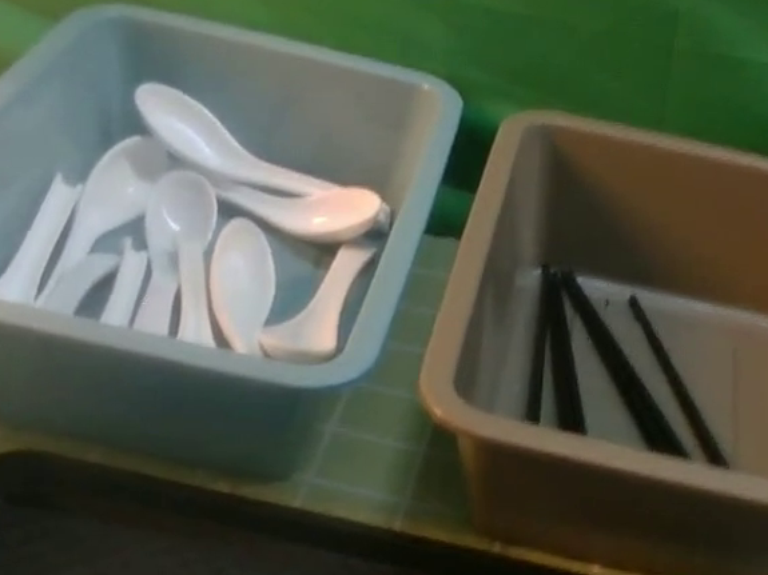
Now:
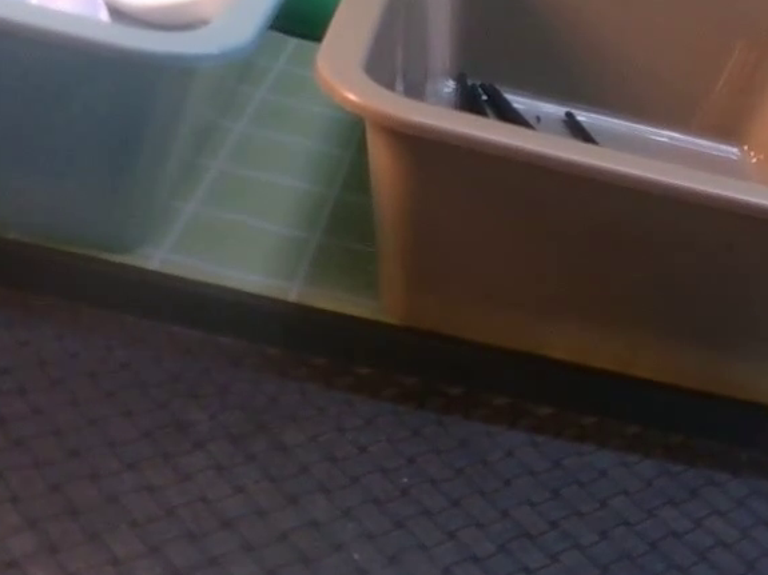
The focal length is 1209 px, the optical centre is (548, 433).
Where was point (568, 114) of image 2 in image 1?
[633, 297]
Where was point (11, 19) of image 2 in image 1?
[210, 367]
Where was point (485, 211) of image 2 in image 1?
[536, 482]
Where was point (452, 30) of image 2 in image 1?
[538, 231]
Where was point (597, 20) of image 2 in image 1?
[657, 222]
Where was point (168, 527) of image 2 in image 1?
out of view
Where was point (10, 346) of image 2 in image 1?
out of view
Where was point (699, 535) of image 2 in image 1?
out of view
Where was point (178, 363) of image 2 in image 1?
out of view
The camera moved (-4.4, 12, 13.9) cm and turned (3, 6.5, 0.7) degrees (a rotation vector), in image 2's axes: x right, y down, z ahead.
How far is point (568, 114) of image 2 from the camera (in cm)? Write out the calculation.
Same point in image 1: (633, 297)
Lens distortion: small
Corrected for the turn = (633, 297) rotated by (-3, -6.5, -0.7) degrees = (494, 361)
Parallax in y = 361 - 114 = 247 px
Pixels from centre = 361 - 433 = -72 px
Depth = (focal length · move down - pixels from centre · move ahead) / parallax = (1209 · 12 - (-72) · 13.9) / 247 = (14508 - (-1000.8)) / 247 = 15508.8 / 247 = 62.8 cm
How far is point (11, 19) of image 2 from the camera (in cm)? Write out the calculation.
Same point in image 1: (210, 367)
Lens distortion: small
Corrected for the turn = (210, 367) rotated by (-3, -6.5, -0.7) degrees = (57, 434)
Parallax in y = 434 - 19 = 415 px
Pixels from centre = 434 - 433 = 1 px
Depth = (focal length · move down - pixels from centre · move ahead) / parallax = (1209 · 12 - 1 · 13.9) / 415 = (14508 - 13.9) / 415 = 14494.1 / 415 = 34.9 cm
